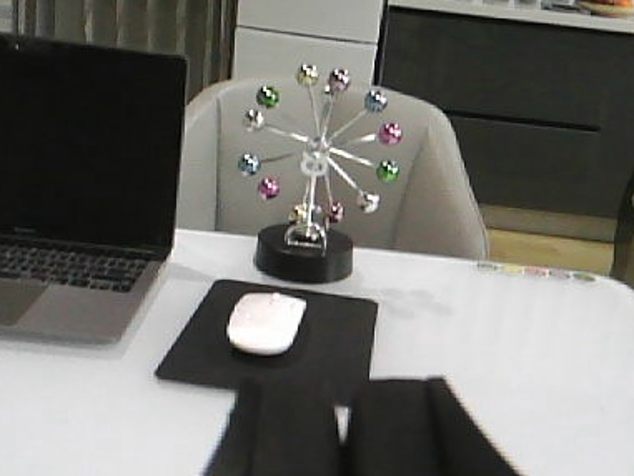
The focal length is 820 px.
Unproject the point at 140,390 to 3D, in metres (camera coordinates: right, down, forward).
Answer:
(-0.131, 0.113, 0.616)

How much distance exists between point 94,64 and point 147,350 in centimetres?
32.0

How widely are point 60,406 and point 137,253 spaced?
276 millimetres

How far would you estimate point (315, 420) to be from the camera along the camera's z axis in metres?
0.10

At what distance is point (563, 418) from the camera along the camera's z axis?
2.120 feet

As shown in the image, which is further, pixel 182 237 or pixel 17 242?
pixel 182 237

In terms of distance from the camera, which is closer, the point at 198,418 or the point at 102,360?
the point at 198,418

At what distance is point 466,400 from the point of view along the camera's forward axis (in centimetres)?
65.5

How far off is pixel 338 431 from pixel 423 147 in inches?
39.43

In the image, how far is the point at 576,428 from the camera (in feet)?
2.08

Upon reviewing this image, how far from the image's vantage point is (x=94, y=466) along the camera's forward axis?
52.8 cm

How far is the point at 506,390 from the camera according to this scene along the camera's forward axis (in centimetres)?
67.7

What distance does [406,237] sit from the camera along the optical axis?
107.2cm

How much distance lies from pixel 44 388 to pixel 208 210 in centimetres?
52.2

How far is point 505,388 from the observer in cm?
68.0

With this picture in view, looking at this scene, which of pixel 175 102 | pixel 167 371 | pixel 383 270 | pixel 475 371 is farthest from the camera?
pixel 383 270

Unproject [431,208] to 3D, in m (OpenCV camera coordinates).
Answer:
(0.148, -0.037, 1.049)

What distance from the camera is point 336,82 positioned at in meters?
0.81

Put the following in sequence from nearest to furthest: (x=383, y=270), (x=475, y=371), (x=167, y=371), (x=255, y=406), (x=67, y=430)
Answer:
(x=255, y=406) → (x=67, y=430) → (x=167, y=371) → (x=475, y=371) → (x=383, y=270)

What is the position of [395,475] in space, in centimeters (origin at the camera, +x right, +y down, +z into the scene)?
(0.9, 2.7, 9.4)

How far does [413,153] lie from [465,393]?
487 mm

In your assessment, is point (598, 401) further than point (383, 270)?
No

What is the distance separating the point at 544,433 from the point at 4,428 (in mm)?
386
